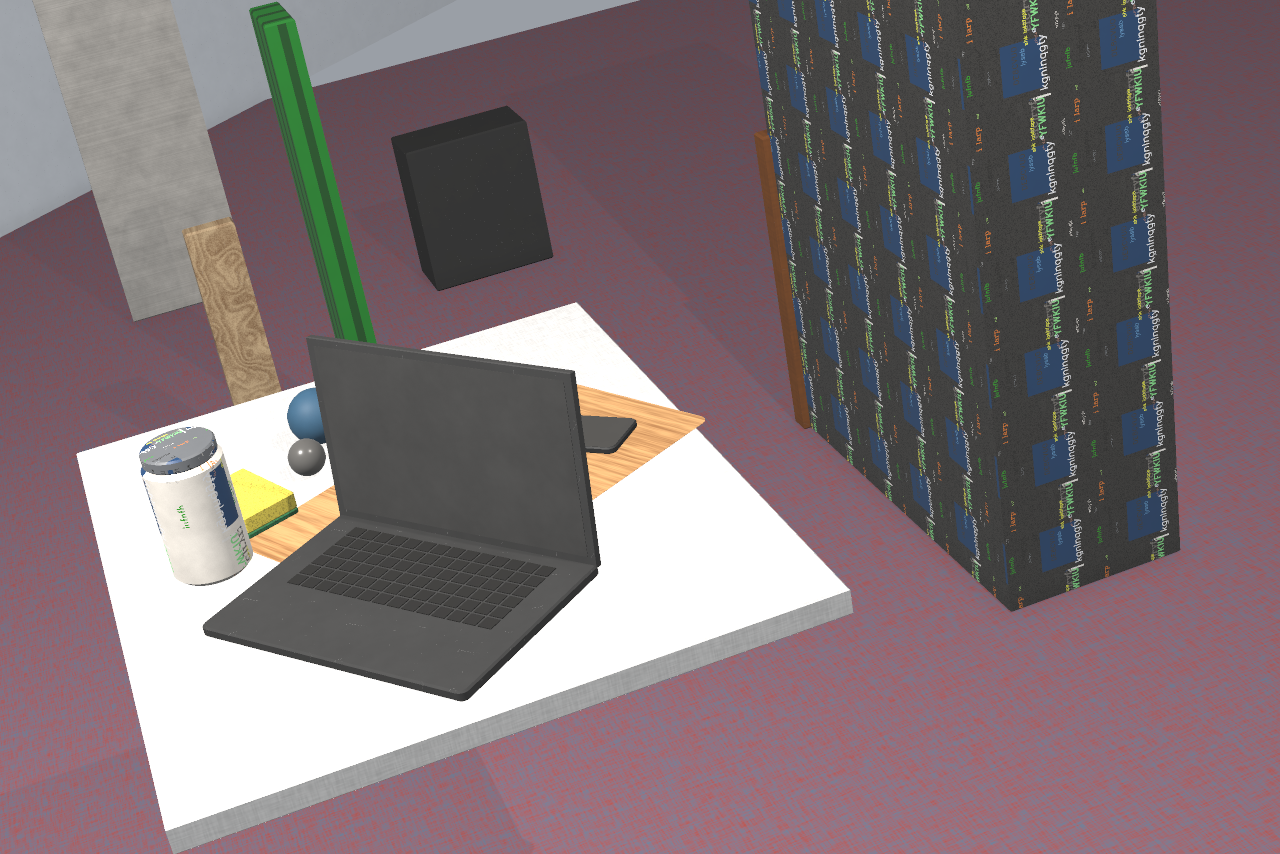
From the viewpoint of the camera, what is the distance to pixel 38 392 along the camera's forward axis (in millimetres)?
4601

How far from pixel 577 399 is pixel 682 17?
4.823 m

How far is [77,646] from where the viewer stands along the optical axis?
3.543 m

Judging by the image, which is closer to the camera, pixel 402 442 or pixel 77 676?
pixel 402 442

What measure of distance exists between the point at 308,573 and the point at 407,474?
143 mm

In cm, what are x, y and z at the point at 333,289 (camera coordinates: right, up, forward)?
(-58.1, 26.1, 368.8)

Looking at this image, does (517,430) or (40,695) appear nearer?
(517,430)

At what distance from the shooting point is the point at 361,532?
6.744 feet

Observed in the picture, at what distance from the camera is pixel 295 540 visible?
209.1 cm

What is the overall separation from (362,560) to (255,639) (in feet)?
0.498

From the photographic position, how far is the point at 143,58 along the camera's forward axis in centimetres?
464.6

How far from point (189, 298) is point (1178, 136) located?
250.7 cm

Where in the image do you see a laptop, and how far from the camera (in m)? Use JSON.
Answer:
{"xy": [431, 520], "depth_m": 2.024}

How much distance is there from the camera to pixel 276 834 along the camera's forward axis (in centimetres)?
295.6

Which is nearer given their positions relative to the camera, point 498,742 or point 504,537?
point 504,537

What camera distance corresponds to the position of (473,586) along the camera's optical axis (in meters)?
1.923

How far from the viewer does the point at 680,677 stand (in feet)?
10.314

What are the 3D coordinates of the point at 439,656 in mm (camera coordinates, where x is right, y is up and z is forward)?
(-188, -215, 1823)

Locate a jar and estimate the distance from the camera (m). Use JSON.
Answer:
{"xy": [195, 506], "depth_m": 1.988}
